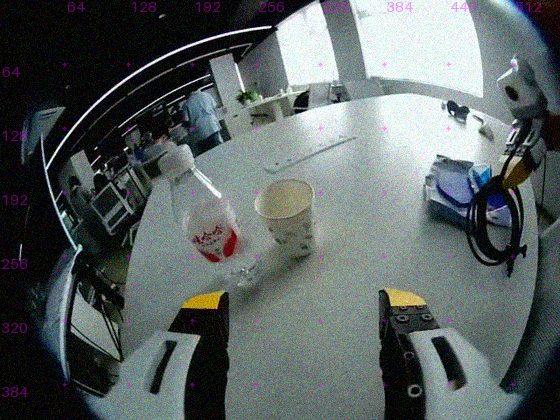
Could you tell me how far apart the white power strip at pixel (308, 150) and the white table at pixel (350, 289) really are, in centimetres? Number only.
40.2
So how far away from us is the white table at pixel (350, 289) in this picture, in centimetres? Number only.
18.9
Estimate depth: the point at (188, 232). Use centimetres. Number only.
14.5
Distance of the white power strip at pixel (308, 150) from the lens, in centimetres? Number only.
49.4
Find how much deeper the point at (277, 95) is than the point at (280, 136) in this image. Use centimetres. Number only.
224.1
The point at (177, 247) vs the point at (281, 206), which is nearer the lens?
point at (281, 206)
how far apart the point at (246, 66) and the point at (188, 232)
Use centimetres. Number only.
668.8
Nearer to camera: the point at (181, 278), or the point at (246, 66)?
point at (181, 278)
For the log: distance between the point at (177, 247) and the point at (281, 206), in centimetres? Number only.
24.6
